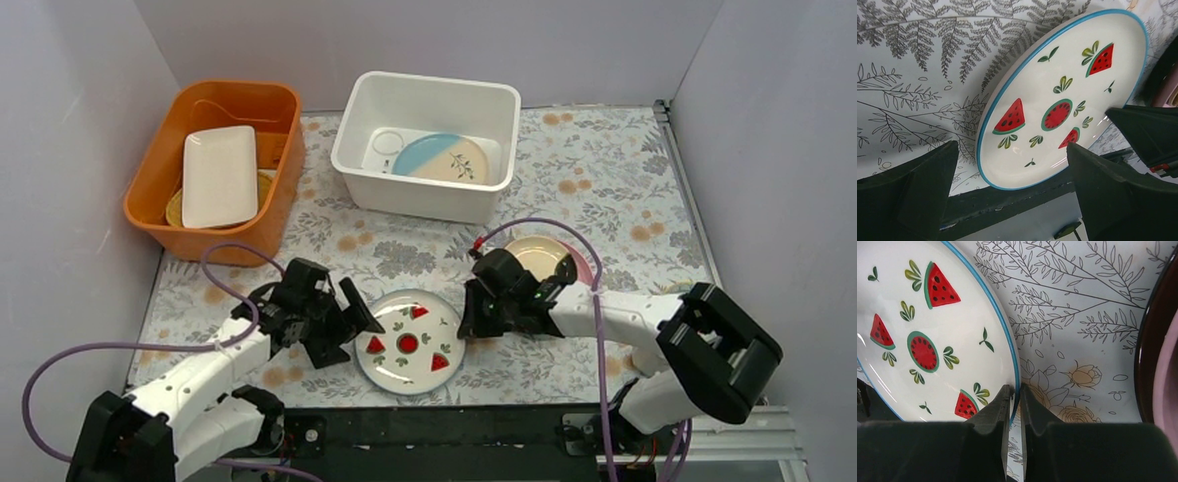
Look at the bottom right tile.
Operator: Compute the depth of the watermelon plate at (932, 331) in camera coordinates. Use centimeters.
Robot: Roughly 16.8 cm from the viewpoint.
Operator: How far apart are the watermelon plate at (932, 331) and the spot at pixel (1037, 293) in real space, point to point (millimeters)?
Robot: It comes to 97 mm.
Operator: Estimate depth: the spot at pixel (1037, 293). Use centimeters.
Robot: About 12.5 cm.
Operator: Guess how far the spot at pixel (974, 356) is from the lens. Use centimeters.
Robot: 15.8 cm, roughly.
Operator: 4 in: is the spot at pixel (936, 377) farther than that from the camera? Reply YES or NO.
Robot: YES.
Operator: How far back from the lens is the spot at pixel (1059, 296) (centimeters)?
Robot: 12.0 cm, roughly.
